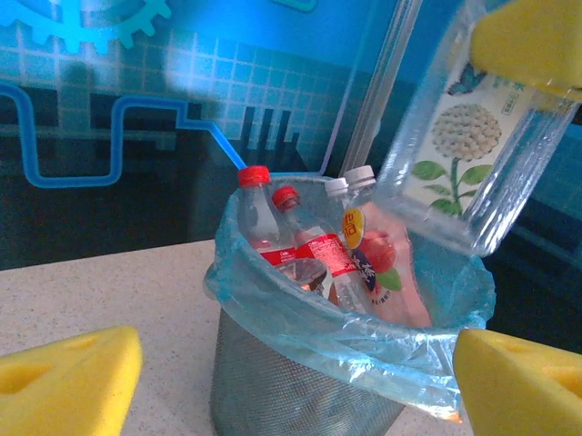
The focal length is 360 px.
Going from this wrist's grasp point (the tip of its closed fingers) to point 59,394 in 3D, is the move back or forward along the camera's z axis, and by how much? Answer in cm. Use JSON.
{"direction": "back", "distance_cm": 2.9}

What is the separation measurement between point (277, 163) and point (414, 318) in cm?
51.3

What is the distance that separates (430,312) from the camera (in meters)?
0.348

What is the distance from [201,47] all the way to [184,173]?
0.729 feet

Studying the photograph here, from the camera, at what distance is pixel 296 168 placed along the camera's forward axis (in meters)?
0.820

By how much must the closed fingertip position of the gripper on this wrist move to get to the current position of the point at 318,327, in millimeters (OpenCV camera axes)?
(17, 40, 144)

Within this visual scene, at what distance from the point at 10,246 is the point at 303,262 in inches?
20.02

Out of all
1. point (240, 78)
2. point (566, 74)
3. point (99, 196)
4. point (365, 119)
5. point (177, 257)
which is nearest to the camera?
point (566, 74)

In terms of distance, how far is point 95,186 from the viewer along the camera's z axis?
0.580 meters

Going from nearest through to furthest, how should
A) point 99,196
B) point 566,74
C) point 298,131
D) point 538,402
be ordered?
point 538,402 → point 566,74 → point 99,196 → point 298,131

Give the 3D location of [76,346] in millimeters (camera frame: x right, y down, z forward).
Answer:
(-48, 29, 78)

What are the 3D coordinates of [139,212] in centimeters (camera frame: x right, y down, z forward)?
(-27.8, -1.0, 64.8)

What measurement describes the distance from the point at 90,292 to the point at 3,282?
0.124 metres

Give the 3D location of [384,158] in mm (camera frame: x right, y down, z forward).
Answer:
(223, -141, 845)

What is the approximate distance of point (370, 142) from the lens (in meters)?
0.863

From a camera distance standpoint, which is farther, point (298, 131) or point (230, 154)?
point (298, 131)

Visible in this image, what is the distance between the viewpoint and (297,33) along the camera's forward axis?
650 mm

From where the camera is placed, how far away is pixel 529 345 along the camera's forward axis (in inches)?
3.08

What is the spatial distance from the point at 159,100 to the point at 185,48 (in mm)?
91

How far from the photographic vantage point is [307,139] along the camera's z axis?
796 mm

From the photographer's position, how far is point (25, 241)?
21.90 inches

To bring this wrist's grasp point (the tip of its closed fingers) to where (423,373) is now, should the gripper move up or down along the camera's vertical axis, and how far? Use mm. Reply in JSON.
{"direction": "down", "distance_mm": 76}

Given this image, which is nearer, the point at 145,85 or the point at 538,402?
the point at 538,402

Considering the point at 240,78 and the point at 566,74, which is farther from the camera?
the point at 240,78

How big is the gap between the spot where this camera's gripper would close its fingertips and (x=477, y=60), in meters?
0.120

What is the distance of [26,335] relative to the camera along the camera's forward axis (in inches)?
18.60

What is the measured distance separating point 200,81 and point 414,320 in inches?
19.52
